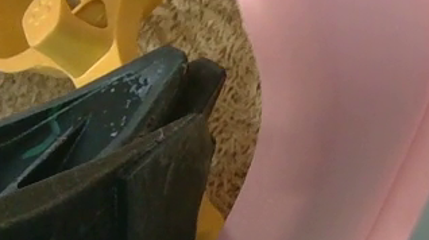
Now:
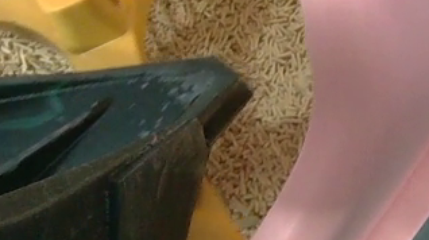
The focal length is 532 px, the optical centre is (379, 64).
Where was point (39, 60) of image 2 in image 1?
hidden
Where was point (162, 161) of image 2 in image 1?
on the gripper
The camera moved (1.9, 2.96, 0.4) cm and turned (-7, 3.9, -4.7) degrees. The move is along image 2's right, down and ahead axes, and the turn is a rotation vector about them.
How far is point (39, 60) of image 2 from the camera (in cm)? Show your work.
Match in image 1: hidden, so can't triangulate
Depth by eye ≈ 24.2 cm
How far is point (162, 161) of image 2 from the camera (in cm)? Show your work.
Match in image 1: it moves with the camera, so can't triangulate
Depth by eye ≈ 11.7 cm
